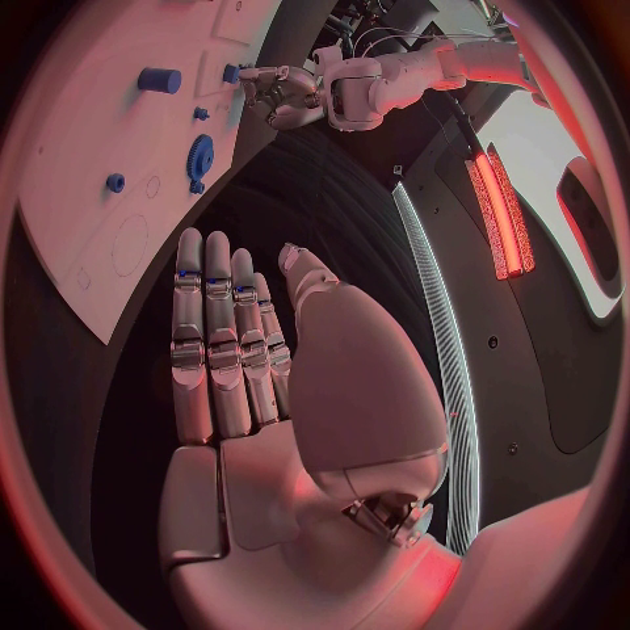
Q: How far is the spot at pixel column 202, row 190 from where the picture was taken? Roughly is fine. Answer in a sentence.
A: The camera sees the spot at pixel column 202, row 190 at a depth of 24 cm.
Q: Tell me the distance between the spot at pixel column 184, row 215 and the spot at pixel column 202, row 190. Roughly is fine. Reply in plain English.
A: Straight-line distance, the spot at pixel column 184, row 215 to the spot at pixel column 202, row 190: 6 cm.
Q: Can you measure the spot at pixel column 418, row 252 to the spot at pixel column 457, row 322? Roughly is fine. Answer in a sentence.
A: The spot at pixel column 418, row 252 and the spot at pixel column 457, row 322 sit about 100 cm from each other.
